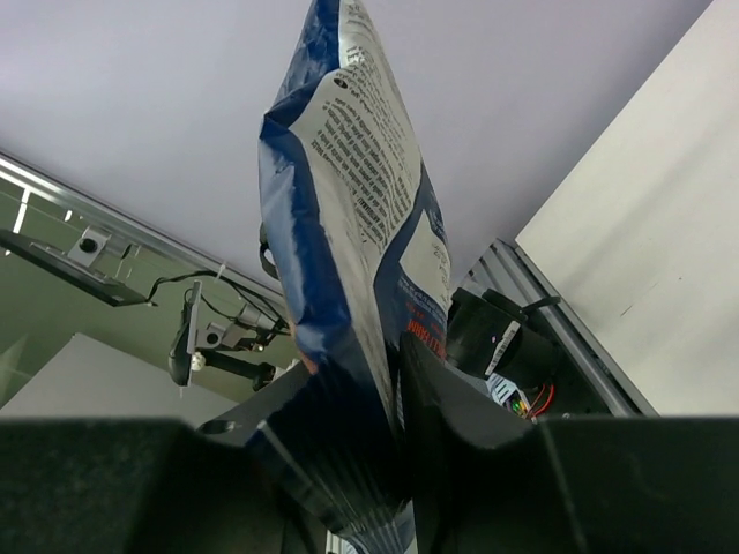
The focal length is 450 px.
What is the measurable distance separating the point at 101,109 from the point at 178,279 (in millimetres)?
292

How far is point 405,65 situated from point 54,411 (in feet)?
8.10

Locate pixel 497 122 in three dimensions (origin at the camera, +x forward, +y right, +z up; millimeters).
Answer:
(686, 187, 243)

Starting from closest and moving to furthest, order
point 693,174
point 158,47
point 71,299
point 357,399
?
point 357,399 → point 693,174 → point 158,47 → point 71,299

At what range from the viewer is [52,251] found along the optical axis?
0.67m

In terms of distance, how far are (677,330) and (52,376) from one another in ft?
9.30

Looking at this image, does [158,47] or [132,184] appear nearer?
[158,47]

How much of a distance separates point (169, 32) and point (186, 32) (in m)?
0.02

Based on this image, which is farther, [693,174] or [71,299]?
[71,299]

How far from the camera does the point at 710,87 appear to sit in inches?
20.26

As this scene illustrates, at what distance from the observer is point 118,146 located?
692 mm

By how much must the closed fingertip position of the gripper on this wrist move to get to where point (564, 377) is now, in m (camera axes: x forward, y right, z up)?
(0.334, 0.206, -0.084)

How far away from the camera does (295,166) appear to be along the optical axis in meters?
0.09

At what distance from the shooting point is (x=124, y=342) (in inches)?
106.91

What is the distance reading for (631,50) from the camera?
0.64m

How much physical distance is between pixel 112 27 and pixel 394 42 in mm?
391

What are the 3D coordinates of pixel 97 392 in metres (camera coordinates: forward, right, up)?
(2.404, -1.485, -0.596)

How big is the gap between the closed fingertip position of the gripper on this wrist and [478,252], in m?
0.67

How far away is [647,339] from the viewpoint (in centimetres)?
42.7

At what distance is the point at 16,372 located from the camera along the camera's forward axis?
2706mm

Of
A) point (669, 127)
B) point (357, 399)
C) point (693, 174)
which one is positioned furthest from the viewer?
point (669, 127)

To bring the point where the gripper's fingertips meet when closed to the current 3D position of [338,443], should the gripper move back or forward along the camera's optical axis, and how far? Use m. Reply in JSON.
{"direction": "back", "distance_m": 0.065}

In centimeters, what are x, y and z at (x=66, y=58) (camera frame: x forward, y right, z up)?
(63.4, -43.7, 31.8)

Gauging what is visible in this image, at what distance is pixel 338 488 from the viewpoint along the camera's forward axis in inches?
3.36

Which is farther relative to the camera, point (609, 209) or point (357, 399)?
point (609, 209)

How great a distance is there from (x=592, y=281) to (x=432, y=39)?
1.298 feet

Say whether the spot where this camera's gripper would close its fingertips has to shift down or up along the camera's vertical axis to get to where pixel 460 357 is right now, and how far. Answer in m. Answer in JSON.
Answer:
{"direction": "down", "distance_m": 0.056}
